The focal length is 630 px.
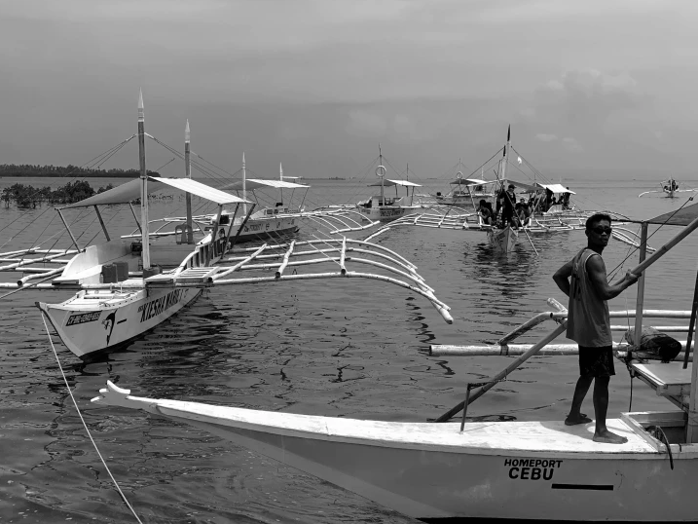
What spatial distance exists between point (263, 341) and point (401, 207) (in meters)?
29.2

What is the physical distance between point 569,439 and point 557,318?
2.12 m

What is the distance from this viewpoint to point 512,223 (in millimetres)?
28026

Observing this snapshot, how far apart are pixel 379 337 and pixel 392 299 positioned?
4.31 metres

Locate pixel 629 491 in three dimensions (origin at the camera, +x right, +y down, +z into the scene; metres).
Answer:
(2.33, 1.91, 5.19)

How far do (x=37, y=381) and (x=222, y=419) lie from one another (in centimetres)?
632

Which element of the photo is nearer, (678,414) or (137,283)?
(678,414)

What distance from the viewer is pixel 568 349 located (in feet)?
22.8

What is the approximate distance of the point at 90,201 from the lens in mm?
13180

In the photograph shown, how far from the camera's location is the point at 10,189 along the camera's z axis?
62447 mm

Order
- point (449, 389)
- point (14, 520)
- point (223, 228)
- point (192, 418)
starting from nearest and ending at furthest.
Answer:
point (192, 418)
point (14, 520)
point (449, 389)
point (223, 228)

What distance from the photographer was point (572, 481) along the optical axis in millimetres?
5167

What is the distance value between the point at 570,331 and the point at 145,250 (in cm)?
863

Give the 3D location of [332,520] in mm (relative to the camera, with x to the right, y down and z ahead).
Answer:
(-160, 2496, 6040)

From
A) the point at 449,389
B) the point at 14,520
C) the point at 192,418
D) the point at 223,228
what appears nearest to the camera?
the point at 192,418

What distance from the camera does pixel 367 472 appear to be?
5.22m

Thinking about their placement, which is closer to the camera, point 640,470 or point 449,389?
point 640,470

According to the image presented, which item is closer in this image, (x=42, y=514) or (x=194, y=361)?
(x=42, y=514)

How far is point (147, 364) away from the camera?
10829 millimetres

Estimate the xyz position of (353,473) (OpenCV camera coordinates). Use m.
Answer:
(0.04, 1.77, 5.23)

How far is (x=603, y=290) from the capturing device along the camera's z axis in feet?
16.9

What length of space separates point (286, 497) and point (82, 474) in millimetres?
2307

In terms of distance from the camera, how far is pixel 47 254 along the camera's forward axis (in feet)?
51.0
